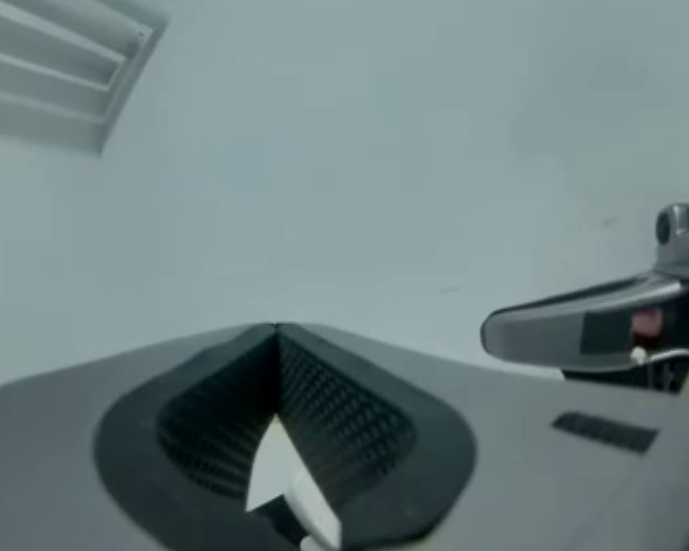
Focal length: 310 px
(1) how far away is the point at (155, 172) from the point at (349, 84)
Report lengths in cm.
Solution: approx. 68.3 cm
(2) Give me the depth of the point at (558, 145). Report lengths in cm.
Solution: approx. 44.0 cm
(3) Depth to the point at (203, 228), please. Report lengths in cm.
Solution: approx. 76.4 cm
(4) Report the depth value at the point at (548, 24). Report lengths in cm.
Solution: approx. 39.7 cm
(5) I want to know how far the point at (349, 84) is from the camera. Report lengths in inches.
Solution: approx. 22.0 in
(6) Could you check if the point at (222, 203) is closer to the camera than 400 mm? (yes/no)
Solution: no
